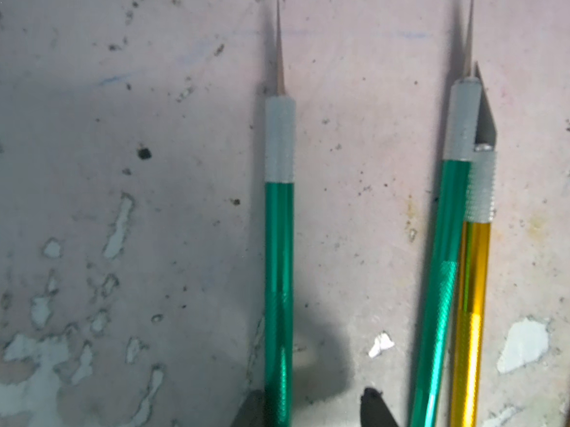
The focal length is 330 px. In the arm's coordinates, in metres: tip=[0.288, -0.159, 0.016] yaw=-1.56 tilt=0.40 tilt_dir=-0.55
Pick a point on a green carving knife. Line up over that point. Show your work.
Green carving knife: pixel (278, 276)
Where the gripper would land: (311, 388)
Offset right in the picture ≈ -0.010 m
Offset up in the picture ≈ 0.034 m
Picture right, in the arm's axes = (cos(yaw), sin(yaw)) = (cos(-1.56), sin(-1.56)) = (0.011, -1.000)
Picture up, in the arm's axes = (-sin(yaw), cos(yaw)) = (1.000, 0.011)
Move = offset right × picture right + offset up × picture up = -0.010 × (0.011, -1.000) + 0.034 × (1.000, 0.011) = (0.034, 0.010) m
Target = tip + move = (0.288, -0.159) + (0.034, 0.010) = (0.322, -0.149) m
Length of the move = √(0.034² + 0.010²) = 0.035 m
Already lined up (within 0.02 m)? 0.035 ≥ 0.02, so no
